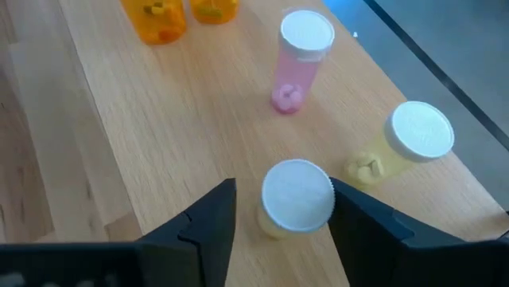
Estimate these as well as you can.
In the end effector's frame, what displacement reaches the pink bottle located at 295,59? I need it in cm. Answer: right 0.6 cm; up 5.1 cm; forward 3.5 cm
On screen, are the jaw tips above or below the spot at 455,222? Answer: above
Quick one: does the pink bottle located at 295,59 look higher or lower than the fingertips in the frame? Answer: higher
